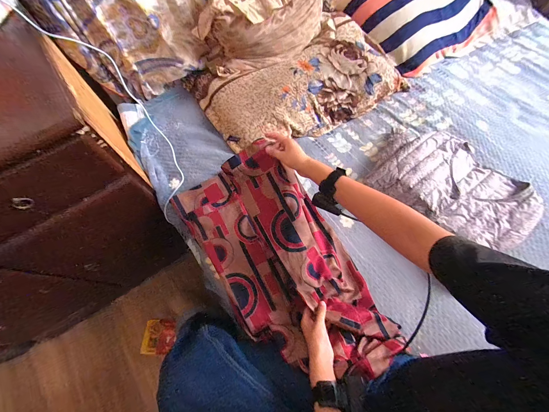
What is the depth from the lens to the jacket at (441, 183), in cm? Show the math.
Edges: (383, 142), (535, 227)
Actual size across the view ≈ 48.2 cm
Size in the image = √((535 - 383)² + (227 - 142)²) = 174 px
Focal length ≈ 230 px
Depth = focal length · actual size / size in the image = 230 · 48.2 / 174 = 63.7 cm
